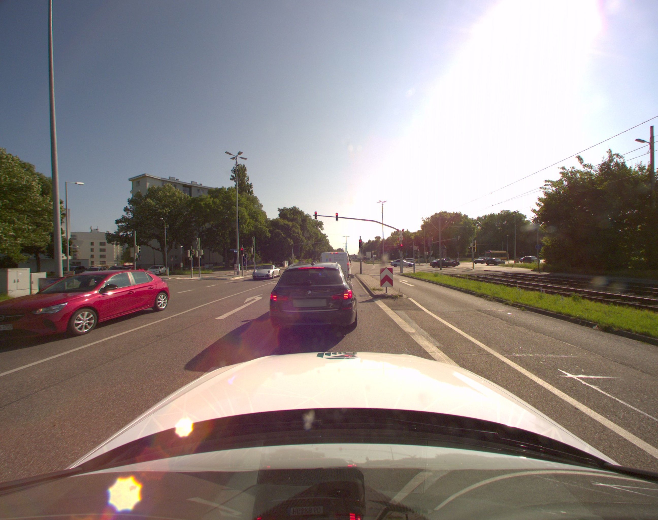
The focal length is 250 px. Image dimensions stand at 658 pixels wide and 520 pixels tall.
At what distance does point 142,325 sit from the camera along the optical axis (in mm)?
6384

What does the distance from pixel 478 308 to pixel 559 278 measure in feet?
52.6

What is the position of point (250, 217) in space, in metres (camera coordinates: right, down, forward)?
(-19.00, -9.25, 56.31)

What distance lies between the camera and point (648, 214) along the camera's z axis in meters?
18.3

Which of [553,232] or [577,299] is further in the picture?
[553,232]

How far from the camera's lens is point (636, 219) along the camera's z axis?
746 inches

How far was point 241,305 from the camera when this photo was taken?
873cm

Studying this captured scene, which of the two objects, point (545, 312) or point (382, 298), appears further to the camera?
point (382, 298)

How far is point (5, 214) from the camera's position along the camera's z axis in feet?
59.0

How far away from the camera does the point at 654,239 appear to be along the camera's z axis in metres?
17.8

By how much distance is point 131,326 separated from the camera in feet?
20.6

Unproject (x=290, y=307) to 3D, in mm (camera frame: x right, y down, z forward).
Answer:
(-831, 918, 4727)

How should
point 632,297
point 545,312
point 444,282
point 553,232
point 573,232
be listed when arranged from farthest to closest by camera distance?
point 553,232, point 573,232, point 444,282, point 632,297, point 545,312

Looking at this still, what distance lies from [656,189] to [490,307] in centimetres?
2294

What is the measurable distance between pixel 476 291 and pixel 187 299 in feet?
40.7

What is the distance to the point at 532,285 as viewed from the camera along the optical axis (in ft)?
48.2

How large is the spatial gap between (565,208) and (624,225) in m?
4.02

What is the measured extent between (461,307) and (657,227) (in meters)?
22.7

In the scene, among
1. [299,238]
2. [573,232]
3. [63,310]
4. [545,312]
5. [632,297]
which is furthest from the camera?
[299,238]

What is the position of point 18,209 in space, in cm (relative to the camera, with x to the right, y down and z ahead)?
(-2445, -372, 1910)

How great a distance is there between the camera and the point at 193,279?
25.9 metres

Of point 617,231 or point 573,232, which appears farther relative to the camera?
point 573,232

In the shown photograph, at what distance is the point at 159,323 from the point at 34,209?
25.7 m
